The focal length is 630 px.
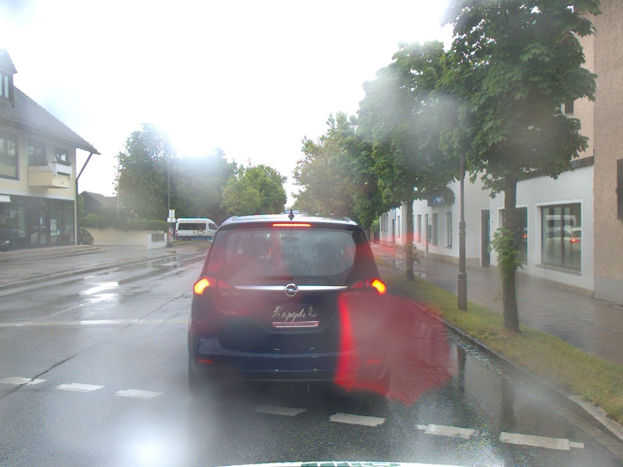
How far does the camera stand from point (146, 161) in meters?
59.2

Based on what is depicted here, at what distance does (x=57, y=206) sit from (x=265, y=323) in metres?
37.7

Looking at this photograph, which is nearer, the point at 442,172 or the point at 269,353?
the point at 269,353

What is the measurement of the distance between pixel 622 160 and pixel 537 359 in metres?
6.94

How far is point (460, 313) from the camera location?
1066 centimetres

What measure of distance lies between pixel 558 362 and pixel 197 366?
3904 millimetres

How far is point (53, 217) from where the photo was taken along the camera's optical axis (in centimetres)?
3931

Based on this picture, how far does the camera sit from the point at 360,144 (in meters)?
29.9

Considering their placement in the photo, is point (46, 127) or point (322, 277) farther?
point (46, 127)

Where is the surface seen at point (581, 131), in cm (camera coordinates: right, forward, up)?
(347, 805, 125)

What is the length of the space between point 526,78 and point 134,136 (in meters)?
55.7

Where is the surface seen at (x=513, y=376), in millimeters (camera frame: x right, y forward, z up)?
(2146, 6687, -1457)

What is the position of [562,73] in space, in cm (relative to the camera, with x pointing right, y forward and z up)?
(304, 757, 184)

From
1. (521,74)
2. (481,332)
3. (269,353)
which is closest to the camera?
(269,353)

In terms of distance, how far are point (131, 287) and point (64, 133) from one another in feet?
76.9

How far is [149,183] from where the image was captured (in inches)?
2204

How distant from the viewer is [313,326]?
499 cm

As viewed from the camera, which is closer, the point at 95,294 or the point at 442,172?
the point at 95,294

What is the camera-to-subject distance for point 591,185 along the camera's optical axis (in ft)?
45.3

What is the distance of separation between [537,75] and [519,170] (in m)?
1.37

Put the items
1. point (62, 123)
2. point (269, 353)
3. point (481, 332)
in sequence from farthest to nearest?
1. point (62, 123)
2. point (481, 332)
3. point (269, 353)

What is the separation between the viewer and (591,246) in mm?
13860

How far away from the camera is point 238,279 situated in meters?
4.98
